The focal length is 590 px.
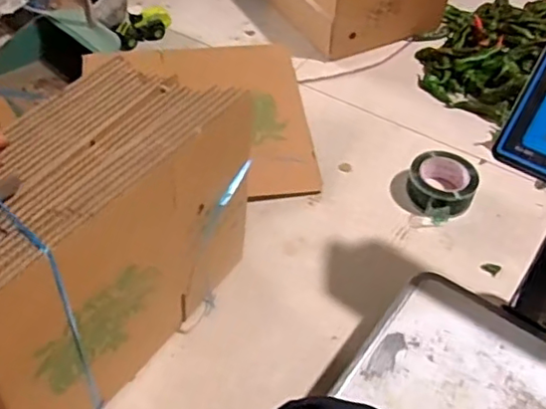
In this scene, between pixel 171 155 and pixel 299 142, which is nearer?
pixel 171 155

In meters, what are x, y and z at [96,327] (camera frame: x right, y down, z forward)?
(-0.194, 0.135, 0.654)

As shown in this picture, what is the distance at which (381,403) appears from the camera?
2.348ft

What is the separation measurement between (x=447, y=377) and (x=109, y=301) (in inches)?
16.21

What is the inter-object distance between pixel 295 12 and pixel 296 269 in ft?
2.277

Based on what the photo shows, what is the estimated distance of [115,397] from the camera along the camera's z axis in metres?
0.797

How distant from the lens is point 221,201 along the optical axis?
76.0 centimetres

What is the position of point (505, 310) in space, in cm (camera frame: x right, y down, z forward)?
(31.5, 14.4, 81.8)

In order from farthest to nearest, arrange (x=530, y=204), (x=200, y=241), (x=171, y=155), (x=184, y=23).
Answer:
1. (x=184, y=23)
2. (x=530, y=204)
3. (x=200, y=241)
4. (x=171, y=155)

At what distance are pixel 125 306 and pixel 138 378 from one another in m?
0.184

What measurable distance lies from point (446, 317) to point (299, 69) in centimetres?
66.7

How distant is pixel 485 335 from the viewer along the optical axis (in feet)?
2.522

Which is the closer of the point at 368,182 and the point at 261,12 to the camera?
the point at 368,182

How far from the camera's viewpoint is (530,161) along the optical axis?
66.9cm

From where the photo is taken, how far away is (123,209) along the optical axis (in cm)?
59.2

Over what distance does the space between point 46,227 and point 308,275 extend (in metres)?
0.476

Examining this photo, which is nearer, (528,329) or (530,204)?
(528,329)

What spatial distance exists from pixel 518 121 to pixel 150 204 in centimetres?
42.3

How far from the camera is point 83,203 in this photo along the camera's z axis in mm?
565

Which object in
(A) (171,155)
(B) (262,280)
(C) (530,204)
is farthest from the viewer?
(C) (530,204)

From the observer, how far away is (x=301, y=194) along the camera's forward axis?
1.031m

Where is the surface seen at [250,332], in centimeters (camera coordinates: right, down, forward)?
(-3.4, 18.7, 87.5)

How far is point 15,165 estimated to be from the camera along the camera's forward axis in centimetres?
60.0
